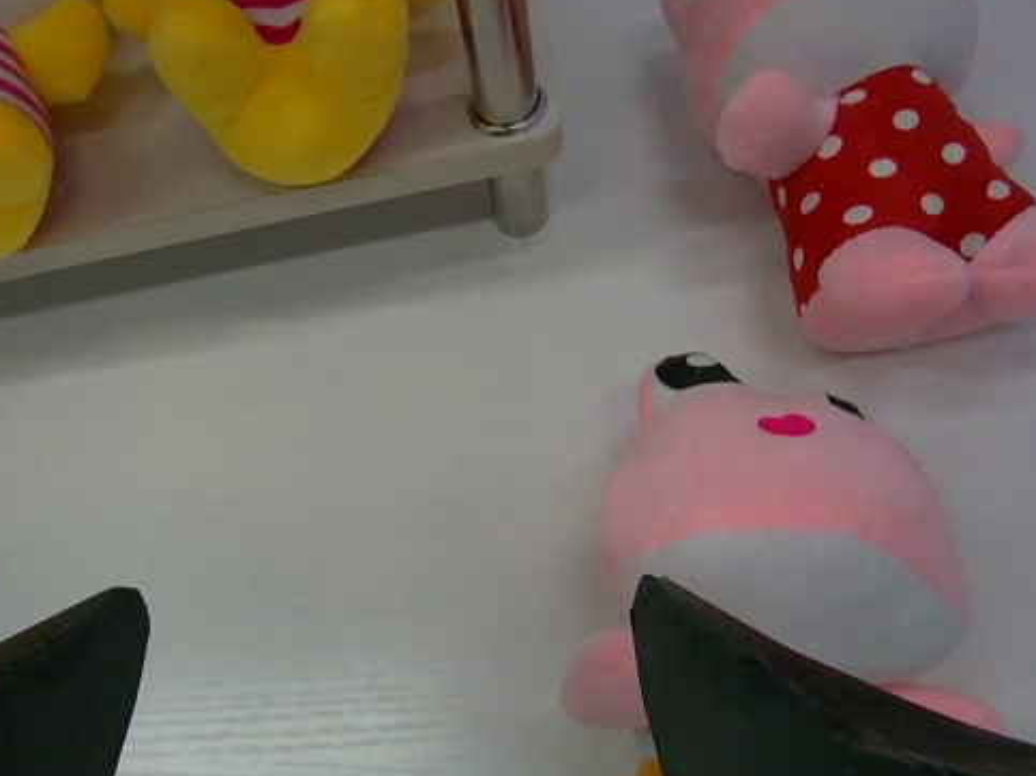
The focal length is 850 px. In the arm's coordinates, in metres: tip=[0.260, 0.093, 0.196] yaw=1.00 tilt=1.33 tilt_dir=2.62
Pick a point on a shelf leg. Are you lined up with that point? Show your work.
Shelf leg: pixel (494, 16)
Where the gripper would land if it went straight down: (515, 757)
Error right in the picture ≈ 0.024 m, ignoring height (the point only appears left of the landing spot because of the viewpoint)
Error up in the picture ≈ 0.224 m
Picture right, in the arm's axes = (cos(yaw), sin(yaw)) = (cos(1.00), sin(1.00)) = (0.540, 0.841)
Picture up, in the arm's axes = (-sin(yaw), cos(yaw)) = (-0.841, 0.540)
Move = error right × picture right + error up × picture up = 0.024 × (0.540, 0.841) + 0.224 × (-0.841, 0.540) = (-0.175, 0.141) m
Goal = tip + move = (0.260, 0.093) + (-0.175, 0.141) = (0.085, 0.234) m
Distance to move = √((-0.175)² + 0.141²) = 0.225 m
Lined up (within 0.02 m)? 0.225 ≥ 0.02, so no
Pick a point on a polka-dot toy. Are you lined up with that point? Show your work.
Polka-dot toy: pixel (906, 161)
Where the gripper would land if it went straight down: (515, 757)
Error right in the picture ≈ 0.153 m
Error up in the picture ≈ 0.175 m
Picture right, in the arm's axes = (cos(yaw), sin(yaw)) = (cos(1.00), sin(1.00)) = (0.540, 0.841)
Picture up, in the arm's axes = (-sin(yaw), cos(yaw)) = (-0.841, 0.540)
Move = error right × picture right + error up × picture up = 0.153 × (0.540, 0.841) + 0.175 × (-0.841, 0.540) = (-0.065, 0.223) m
Goal = tip + move = (0.260, 0.093) + (-0.065, 0.223) = (0.195, 0.316) m
Distance to move = √((-0.065)² + 0.223²) = 0.232 m
Lined up (within 0.02 m)? 0.232 ≥ 0.02, so no
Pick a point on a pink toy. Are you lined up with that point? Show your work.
Pink toy: pixel (824, 76)
Where the gripper would land if it went straight down: (515, 757)
Error right in the picture ≈ 0.134 m
Error up in the picture ≈ 0.213 m
Picture right, in the arm's axes = (cos(yaw), sin(yaw)) = (cos(1.00), sin(1.00)) = (0.540, 0.841)
Picture up, in the arm's axes = (-sin(yaw), cos(yaw)) = (-0.841, 0.540)
Move = error right × picture right + error up × picture up = 0.134 × (0.540, 0.841) + 0.213 × (-0.841, 0.540) = (-0.107, 0.228) m
Goal = tip + move = (0.260, 0.093) + (-0.107, 0.228) = (0.153, 0.321) m
Distance to move = √((-0.107)² + 0.228²) = 0.252 m
Lined up (within 0.02 m)? 0.252 ≥ 0.02, so no
